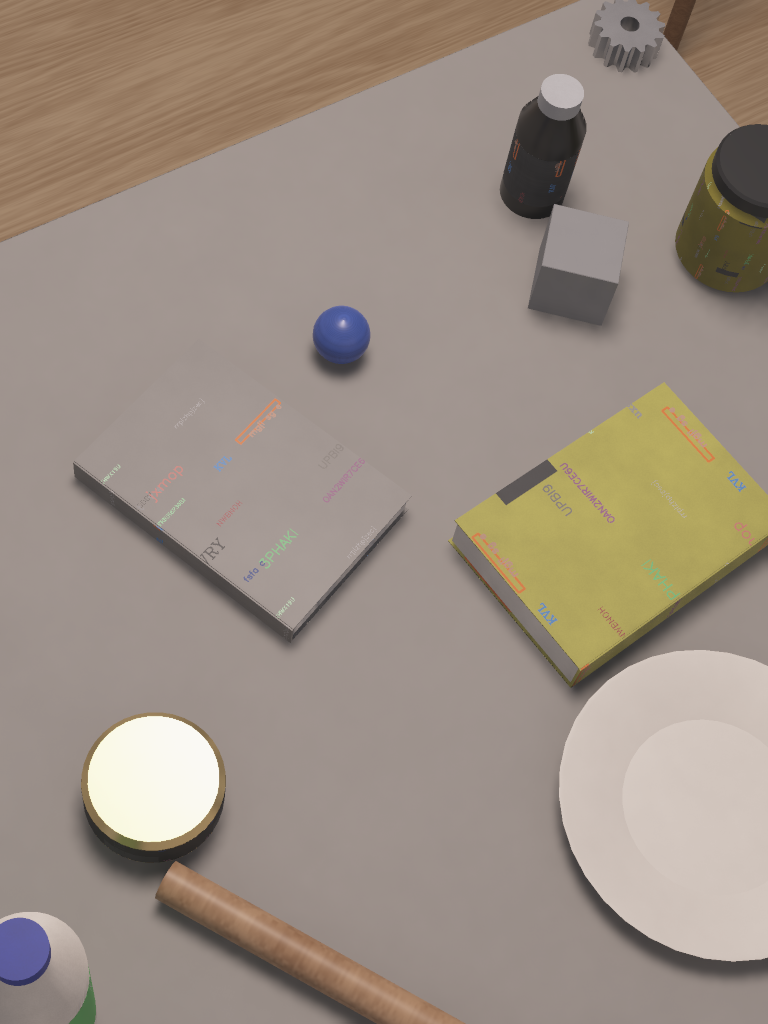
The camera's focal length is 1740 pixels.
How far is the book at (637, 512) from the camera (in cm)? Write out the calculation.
Physical size ≈ 18.8 cm
Opposite edges: (505, 609), (725, 449)
Size in pixels = sqrt((725 - 505)^2 + (609 - 449)^2) = 272 px
Distance from the camera = focal length * physical size / size in pixels = 1740 * 18.8 / 272 = 120.3 cm
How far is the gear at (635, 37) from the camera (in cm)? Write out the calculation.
Physical size ≈ 5.5 cm
Opposite edges: (592, 24), (660, 45)
Size in pixels = sqrt((660 - 592)^2 + (45 - 24)^2) = 71 px
Distance from the camera = focal length * physical size / size in pixels = 1740 * 5.5 / 71 = 134.8 cm
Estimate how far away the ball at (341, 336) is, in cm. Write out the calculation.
Physical size ≈ 3.9 cm
Opposite edges: (341, 306), (341, 363)
Size in pixels = 363 - 306 = 57 px
Distance from the camera = focal length * physical size / size in pixels = 1740 * 3.9 / 57 = 119.1 cm
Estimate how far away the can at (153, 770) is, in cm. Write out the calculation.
Physical size ≈ 8.8 cm
Opposite edges: (153, 712), (153, 862)
Size in pixels = 862 - 712 = 150 px
Distance from the camera = focal length * physical size / size in pixels = 1740 * 8.8 / 150 = 102.1 cm
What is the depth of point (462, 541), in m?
1.143
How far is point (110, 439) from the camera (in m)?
1.140
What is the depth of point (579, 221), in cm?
121.9
